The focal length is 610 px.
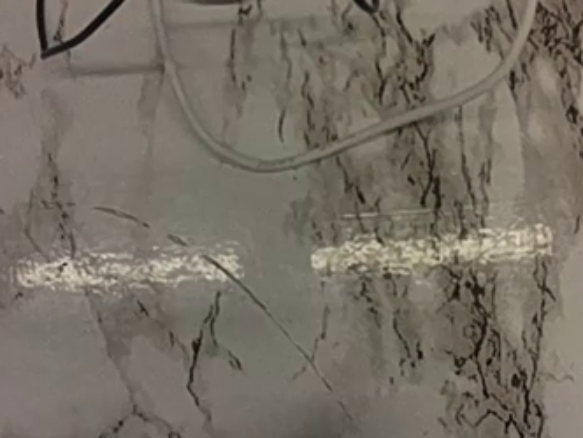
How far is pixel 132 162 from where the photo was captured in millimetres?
146

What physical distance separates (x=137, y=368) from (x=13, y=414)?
3.8cm

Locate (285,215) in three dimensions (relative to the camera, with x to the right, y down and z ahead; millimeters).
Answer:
(-1, -1, 146)

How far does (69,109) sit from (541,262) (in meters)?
0.13

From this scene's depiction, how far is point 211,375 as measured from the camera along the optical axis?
0.14 m

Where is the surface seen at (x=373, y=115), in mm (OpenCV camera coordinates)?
(20, -26, 148)

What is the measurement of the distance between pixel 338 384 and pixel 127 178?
0.07 m

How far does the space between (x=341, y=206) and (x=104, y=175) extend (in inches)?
2.33

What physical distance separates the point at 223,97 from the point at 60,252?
5.6 centimetres

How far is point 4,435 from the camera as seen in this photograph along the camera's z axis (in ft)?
0.46

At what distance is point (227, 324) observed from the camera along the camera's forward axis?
14.4 centimetres

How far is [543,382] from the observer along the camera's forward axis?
0.14 meters

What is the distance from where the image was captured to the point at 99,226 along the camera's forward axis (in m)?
0.14

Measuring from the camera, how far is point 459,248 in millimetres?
147

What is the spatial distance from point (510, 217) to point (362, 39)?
5.9 centimetres

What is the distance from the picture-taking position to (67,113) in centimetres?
14.6

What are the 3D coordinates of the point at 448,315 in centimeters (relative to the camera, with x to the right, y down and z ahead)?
(3.9, 2.4, 14.6)

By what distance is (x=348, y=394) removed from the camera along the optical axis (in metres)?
0.14
